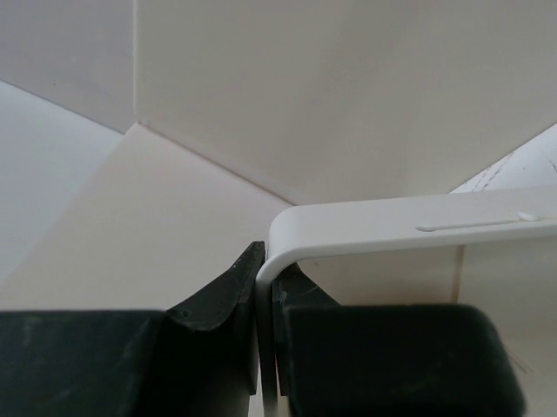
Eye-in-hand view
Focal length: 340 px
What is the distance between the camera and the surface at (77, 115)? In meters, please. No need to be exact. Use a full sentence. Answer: The surface at (77, 115) lies at roughly 0.67 meters from the camera.
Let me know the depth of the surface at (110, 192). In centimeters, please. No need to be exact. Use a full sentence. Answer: The range from the camera to the surface at (110, 192) is 57 centimeters.
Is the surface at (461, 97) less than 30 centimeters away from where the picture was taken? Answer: No.
